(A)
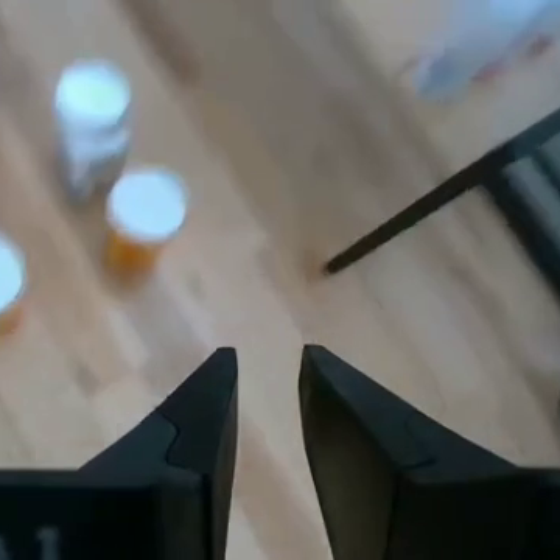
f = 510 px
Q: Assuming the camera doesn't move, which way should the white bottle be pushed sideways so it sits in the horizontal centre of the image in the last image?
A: right
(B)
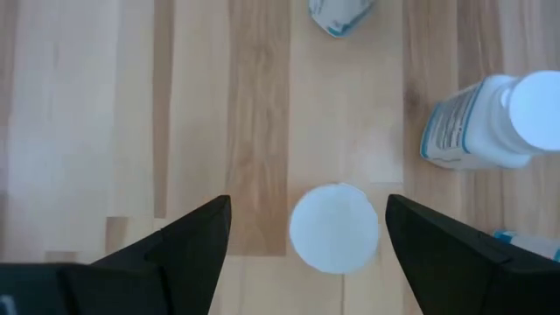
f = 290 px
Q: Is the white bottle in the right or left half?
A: right
